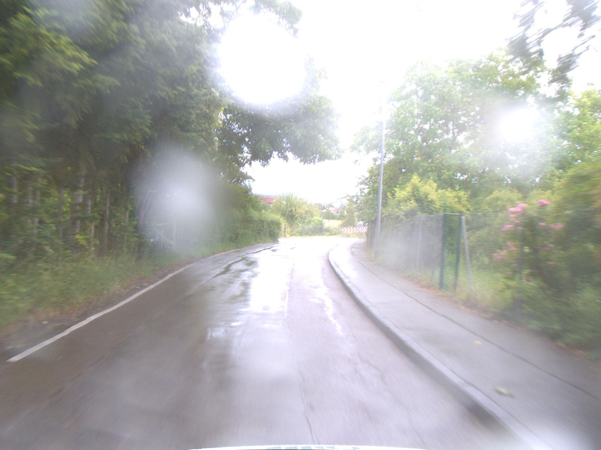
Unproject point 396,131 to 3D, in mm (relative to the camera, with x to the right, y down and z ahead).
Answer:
(4469, -4164, 28340)

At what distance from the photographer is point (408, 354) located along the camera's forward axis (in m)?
7.16

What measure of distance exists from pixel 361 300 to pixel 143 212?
28.7ft

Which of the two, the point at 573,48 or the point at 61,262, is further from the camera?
the point at 61,262

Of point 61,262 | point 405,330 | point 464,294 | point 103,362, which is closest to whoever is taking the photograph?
point 103,362

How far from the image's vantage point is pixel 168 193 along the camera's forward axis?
17227 millimetres

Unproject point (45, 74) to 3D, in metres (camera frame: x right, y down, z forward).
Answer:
(-3.02, -1.71, 7.09)

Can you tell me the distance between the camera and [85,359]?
6.57 metres

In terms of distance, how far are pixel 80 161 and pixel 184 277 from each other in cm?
505

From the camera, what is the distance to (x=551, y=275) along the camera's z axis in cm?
861

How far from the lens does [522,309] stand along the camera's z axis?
830 centimetres

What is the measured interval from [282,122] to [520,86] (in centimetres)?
1410

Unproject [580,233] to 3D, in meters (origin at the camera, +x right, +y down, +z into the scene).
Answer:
(3.56, 0.11, 7.82)

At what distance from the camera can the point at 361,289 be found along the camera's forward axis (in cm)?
1238

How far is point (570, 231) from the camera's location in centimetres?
786

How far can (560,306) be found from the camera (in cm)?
740

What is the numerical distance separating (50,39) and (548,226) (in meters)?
6.42

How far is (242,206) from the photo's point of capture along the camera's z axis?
31.2 metres

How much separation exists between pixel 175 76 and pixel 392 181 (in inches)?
816

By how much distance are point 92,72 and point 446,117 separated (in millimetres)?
23650

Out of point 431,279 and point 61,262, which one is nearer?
point 61,262

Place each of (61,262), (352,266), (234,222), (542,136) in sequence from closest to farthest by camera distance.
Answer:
(61,262) < (352,266) < (542,136) < (234,222)

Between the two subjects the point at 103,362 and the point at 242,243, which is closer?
the point at 103,362
